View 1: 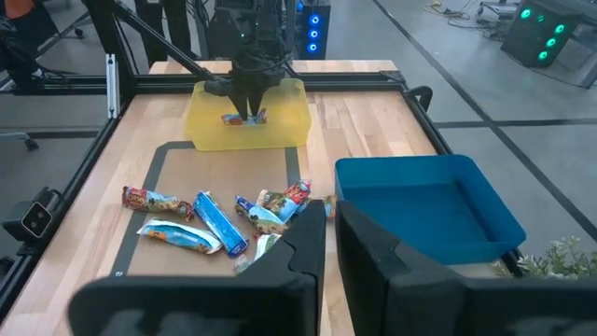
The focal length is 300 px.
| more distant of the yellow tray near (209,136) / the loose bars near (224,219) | The yellow tray |
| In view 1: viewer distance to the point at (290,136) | 630 mm |
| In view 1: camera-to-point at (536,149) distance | 2036 mm |
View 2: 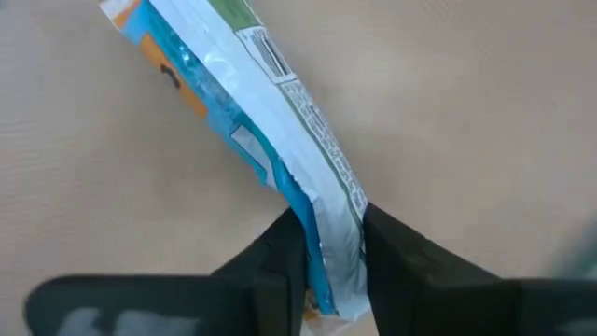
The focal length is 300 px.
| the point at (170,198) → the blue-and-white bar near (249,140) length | 52 mm |
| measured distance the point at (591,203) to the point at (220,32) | 171 mm |
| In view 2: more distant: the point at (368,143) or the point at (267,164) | The point at (368,143) |
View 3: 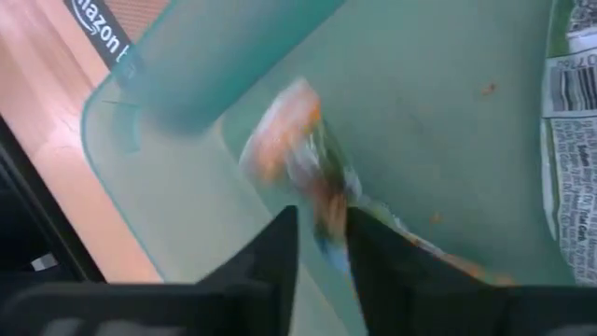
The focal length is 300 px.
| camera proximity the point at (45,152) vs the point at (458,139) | The point at (458,139) |
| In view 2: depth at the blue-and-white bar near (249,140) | 85 mm |
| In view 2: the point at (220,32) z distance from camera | 82 mm |
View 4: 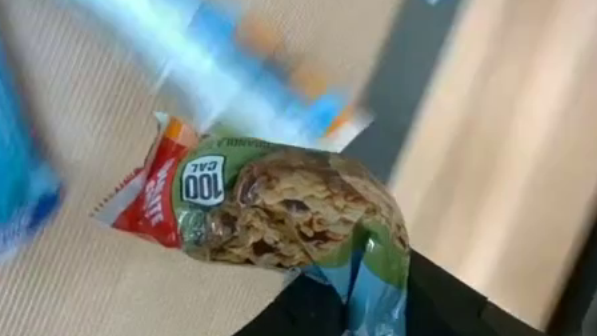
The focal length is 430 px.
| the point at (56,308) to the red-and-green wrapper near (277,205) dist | 93 mm |
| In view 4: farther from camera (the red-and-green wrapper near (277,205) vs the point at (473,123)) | The point at (473,123) |
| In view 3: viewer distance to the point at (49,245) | 226 mm |
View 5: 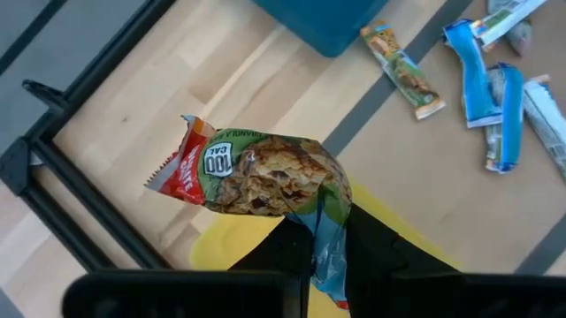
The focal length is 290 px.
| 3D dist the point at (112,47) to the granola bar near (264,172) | 438 mm |
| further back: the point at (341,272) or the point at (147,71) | The point at (147,71) |
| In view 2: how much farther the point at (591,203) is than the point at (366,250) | 46 mm |
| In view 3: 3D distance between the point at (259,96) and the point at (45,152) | 178 mm |
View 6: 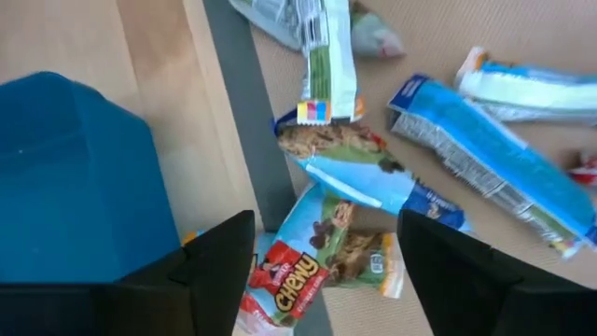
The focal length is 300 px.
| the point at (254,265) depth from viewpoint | 79 mm |
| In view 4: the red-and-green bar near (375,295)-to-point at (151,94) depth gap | 52 mm |
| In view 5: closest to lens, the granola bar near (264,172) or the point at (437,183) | The granola bar near (264,172) |
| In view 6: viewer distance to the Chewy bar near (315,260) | 163 mm |
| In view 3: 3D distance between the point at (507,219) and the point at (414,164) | 42 mm |
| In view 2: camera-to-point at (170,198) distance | 117 mm |
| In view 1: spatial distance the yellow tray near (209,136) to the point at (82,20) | 3535 mm |
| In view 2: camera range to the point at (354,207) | 89 mm |
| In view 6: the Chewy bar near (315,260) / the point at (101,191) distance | 113 mm |
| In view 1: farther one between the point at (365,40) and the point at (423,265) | The point at (365,40) |
